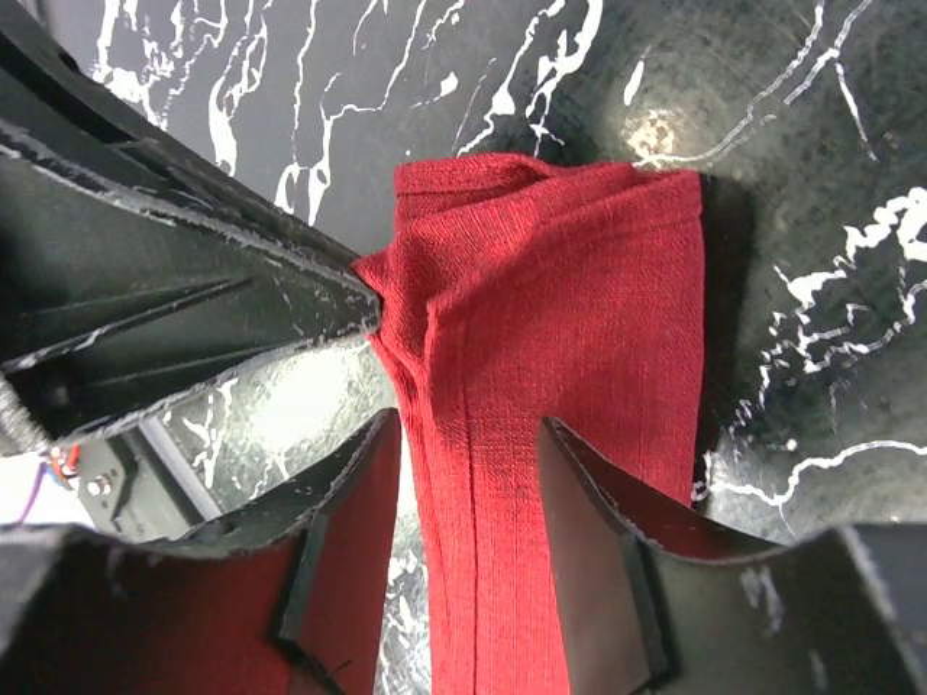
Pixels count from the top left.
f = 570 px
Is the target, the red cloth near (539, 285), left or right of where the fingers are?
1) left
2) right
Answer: 2)
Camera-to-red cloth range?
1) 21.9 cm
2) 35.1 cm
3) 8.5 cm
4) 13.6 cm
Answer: 4)
